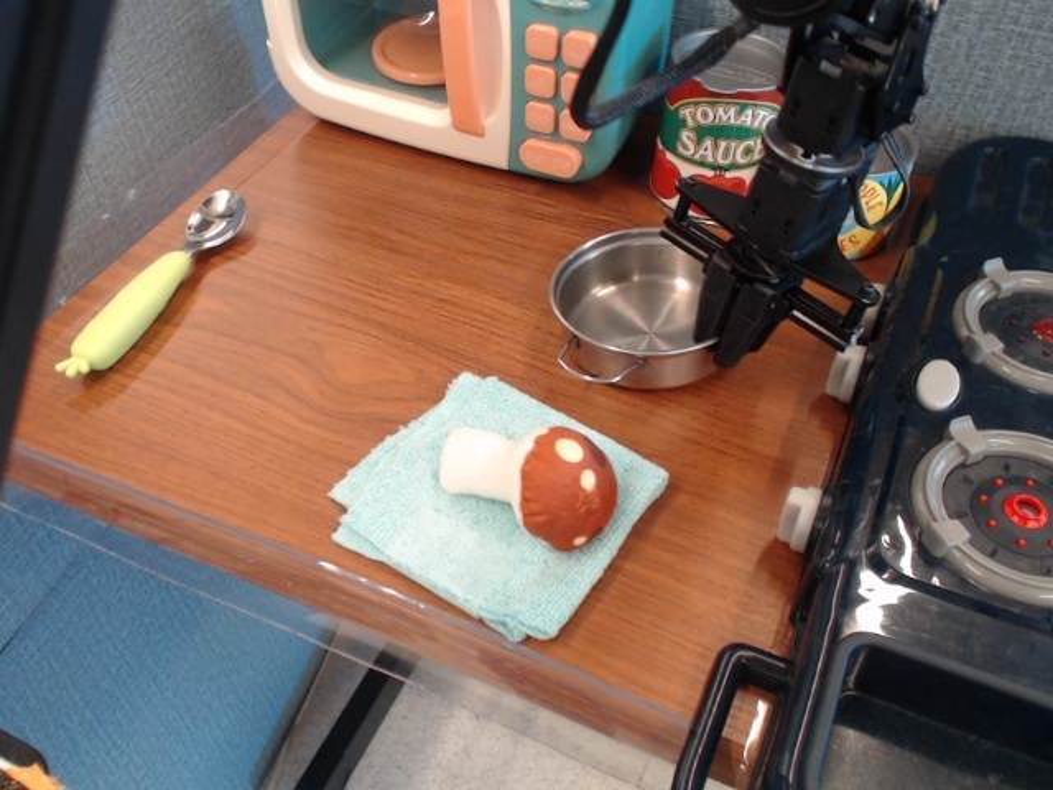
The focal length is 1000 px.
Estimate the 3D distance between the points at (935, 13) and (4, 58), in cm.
32.6
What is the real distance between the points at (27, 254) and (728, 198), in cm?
35.2
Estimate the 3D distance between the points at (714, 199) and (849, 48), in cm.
8.4
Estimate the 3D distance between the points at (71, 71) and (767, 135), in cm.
31.3
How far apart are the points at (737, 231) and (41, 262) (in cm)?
33.2
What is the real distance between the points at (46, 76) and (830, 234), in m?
0.36
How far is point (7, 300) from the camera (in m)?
0.14
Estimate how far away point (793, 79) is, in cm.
38.5
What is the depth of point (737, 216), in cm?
43.8
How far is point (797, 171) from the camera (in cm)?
39.1
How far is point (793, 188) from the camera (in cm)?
40.4
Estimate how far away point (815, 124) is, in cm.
38.6
